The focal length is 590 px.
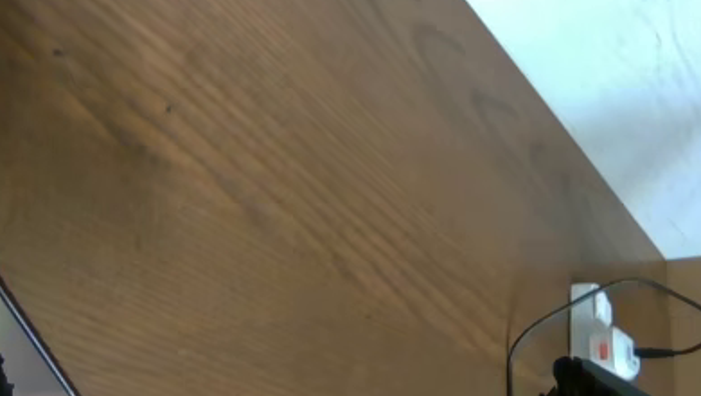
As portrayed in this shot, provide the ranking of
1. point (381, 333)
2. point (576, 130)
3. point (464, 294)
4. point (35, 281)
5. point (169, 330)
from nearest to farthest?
point (35, 281)
point (169, 330)
point (381, 333)
point (464, 294)
point (576, 130)

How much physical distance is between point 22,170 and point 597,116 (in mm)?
718

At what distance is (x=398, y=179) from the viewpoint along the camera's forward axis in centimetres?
47.2

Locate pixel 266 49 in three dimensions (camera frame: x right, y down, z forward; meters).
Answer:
(-0.055, -0.097, 0.377)

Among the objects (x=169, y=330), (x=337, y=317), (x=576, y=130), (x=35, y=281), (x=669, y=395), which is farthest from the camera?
(x=669, y=395)

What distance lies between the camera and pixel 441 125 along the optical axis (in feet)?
1.783

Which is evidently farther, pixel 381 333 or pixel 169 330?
pixel 381 333

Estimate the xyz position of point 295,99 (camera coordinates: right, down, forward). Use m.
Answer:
(-0.038, -0.066, 0.391)

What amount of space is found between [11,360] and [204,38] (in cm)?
20.0

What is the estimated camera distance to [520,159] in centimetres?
67.5

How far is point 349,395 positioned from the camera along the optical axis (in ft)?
1.272

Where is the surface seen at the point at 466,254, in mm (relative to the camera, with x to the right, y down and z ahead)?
(103, 51, 541)

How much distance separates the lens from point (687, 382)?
103.8 centimetres

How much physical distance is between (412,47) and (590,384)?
1.511 feet

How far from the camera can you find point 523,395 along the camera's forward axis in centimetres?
58.6

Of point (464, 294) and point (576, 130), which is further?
point (576, 130)

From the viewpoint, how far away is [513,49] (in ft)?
2.276

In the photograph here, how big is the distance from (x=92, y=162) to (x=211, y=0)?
0.133m

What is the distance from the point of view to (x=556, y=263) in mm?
710

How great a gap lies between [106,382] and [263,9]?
0.810ft

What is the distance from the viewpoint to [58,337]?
24.5cm

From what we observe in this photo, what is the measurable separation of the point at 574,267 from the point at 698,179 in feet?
0.936

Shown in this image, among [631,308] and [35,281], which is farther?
[631,308]
